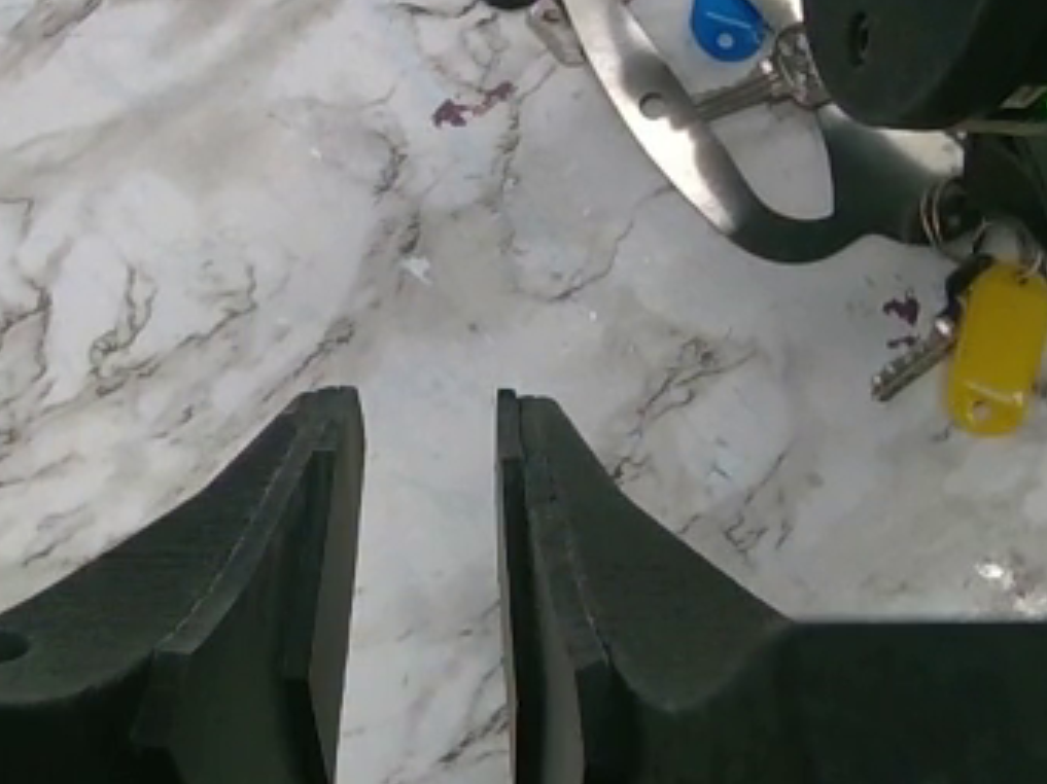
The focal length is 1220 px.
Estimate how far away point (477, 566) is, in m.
0.306
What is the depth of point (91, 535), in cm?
30.6
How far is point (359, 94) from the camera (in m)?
0.346
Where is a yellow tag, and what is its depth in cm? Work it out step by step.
Location: (1011, 300)
Edges: (982, 432), (1016, 269)
Span in the image = sqrt((1016 - 982)**2 + (432 - 269)**2) = 167 px
Real span ~ 4.4 cm
Depth = focal length * real span / span in the image = 1220 * 4.4 / 167 = 32.1 cm
